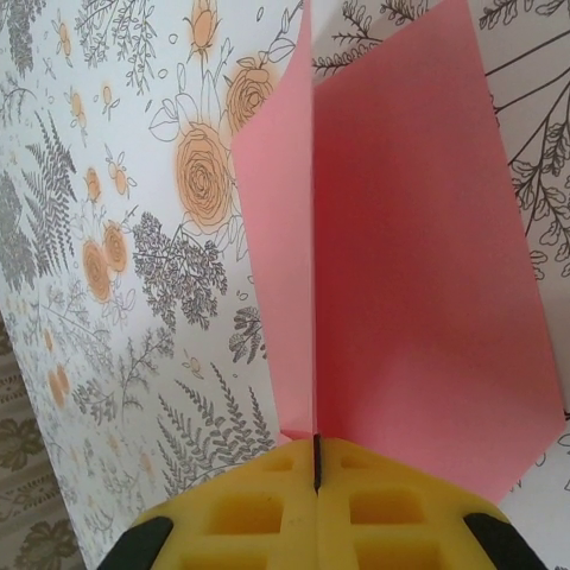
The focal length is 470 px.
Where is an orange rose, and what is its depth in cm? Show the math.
Position in the image: (203, 172)
Opposite edges: (204, 125), (204, 229)
Apparent size = 229 - 125 = 104 px
Actual size ≈ 4.1 cm
Distance = focal length · actual size / apparent size = 470 · 4.1 / 104 = 18.5 cm
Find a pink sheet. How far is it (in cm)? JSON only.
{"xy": [435, 373], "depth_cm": 12.1}
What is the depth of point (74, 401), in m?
0.41
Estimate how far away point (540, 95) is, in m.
0.09
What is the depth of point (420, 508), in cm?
6.8
